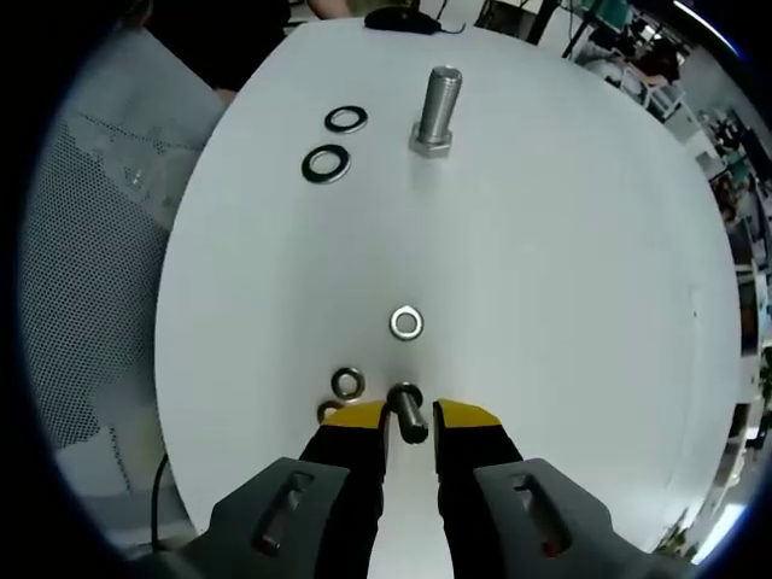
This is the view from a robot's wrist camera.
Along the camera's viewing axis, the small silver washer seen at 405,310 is 0.145 metres out.
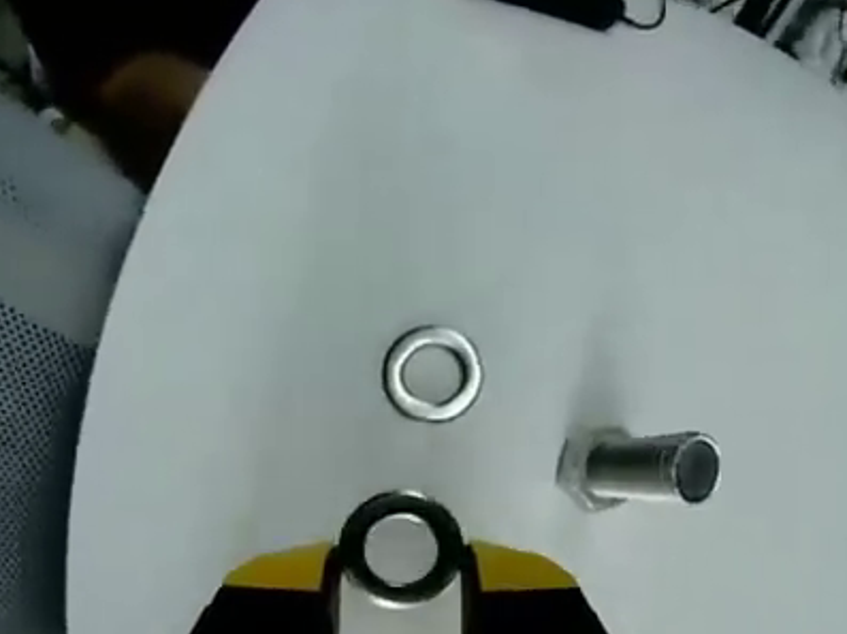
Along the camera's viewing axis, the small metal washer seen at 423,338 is 0.169 metres out.
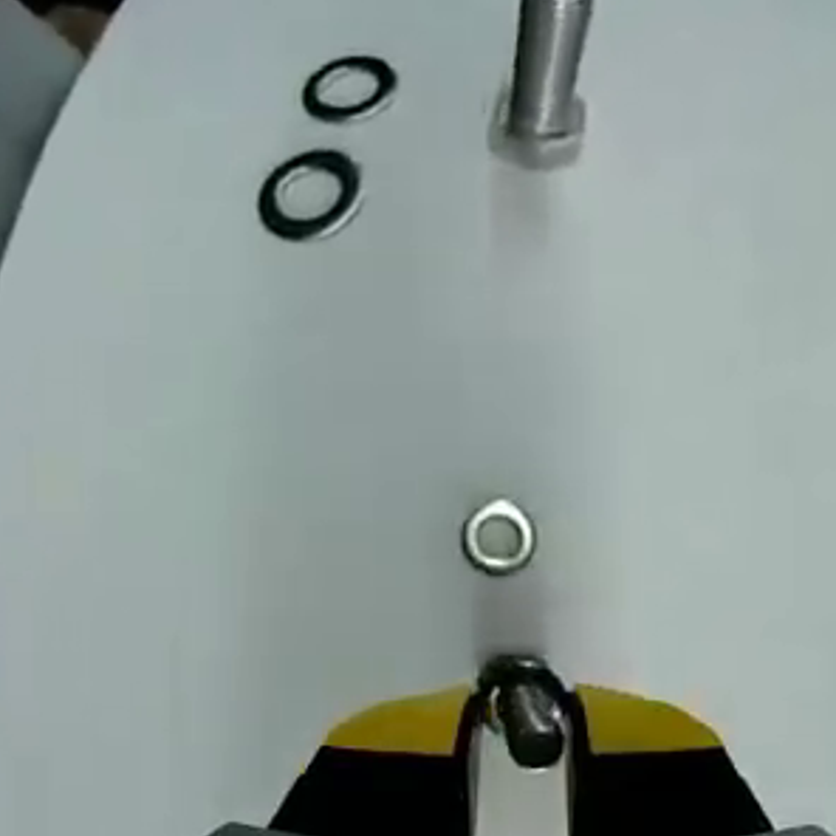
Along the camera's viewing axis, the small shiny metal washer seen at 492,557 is 0.154 metres out.
